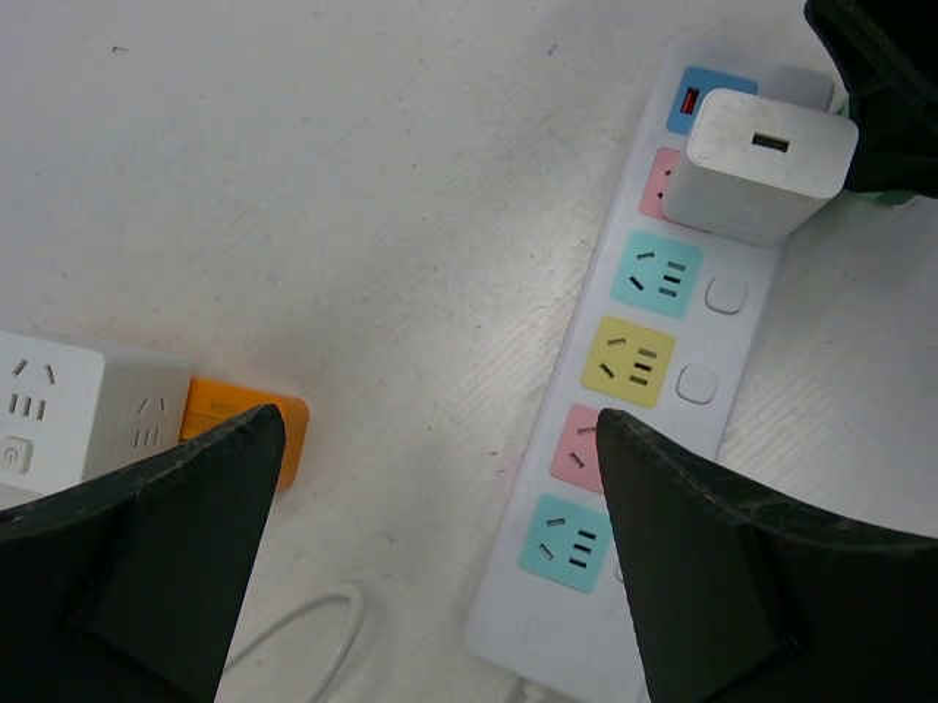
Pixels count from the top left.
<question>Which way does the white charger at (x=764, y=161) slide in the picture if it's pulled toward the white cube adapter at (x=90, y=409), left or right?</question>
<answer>left</answer>
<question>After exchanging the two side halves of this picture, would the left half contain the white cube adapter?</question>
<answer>no</answer>
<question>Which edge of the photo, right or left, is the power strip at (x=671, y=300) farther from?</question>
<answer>left</answer>
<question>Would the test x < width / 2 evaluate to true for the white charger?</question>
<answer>no</answer>
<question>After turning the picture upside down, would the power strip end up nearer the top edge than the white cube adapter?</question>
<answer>no</answer>
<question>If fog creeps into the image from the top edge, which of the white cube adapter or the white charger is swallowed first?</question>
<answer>the white charger</answer>
